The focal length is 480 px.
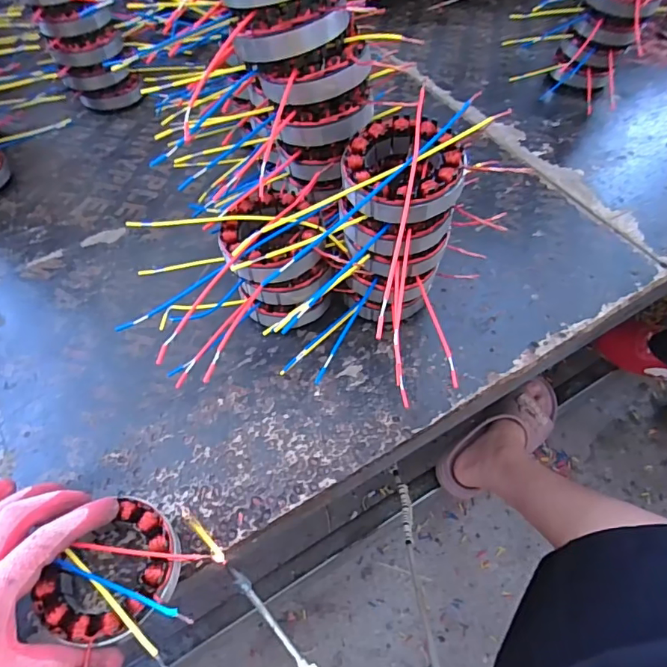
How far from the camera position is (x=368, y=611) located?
798mm

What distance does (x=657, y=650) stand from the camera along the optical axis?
1.228ft

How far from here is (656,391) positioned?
100.8 centimetres

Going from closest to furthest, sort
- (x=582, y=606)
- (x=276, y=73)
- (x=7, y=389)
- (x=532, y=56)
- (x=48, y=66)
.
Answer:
1. (x=276, y=73)
2. (x=7, y=389)
3. (x=582, y=606)
4. (x=48, y=66)
5. (x=532, y=56)

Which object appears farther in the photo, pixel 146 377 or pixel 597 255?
pixel 597 255

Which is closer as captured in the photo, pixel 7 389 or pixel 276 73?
pixel 276 73

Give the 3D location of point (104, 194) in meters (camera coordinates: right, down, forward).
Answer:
(-0.268, -0.162, 0.566)

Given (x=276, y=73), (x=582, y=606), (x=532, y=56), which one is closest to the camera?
(x=276, y=73)

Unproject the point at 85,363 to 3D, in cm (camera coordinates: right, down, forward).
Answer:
(-22.2, 2.6, 43.3)

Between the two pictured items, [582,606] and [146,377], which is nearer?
[146,377]

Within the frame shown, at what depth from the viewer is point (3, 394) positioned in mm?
414

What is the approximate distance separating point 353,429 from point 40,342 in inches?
11.71

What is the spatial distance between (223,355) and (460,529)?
2.085 ft

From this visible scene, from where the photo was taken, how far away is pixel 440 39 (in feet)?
2.575

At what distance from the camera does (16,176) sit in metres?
0.583

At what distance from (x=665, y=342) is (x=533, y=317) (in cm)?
37.0

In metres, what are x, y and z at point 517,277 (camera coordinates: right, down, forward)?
(0.186, -0.057, 0.489)

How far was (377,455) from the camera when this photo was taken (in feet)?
1.262

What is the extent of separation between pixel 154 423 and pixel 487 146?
506mm

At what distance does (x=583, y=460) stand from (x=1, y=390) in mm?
942

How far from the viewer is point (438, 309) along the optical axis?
0.469 meters

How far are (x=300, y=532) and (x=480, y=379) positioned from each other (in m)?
0.568

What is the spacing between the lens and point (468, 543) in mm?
859
